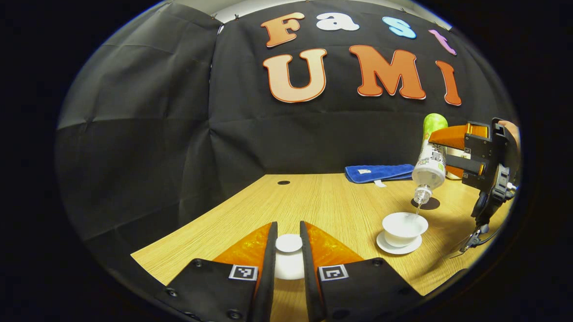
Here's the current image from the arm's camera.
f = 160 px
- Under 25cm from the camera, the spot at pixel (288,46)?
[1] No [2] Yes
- [1]
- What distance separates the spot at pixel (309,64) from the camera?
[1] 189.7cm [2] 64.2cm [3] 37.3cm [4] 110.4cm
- [2]
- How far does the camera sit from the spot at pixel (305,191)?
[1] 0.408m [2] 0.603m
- [2]
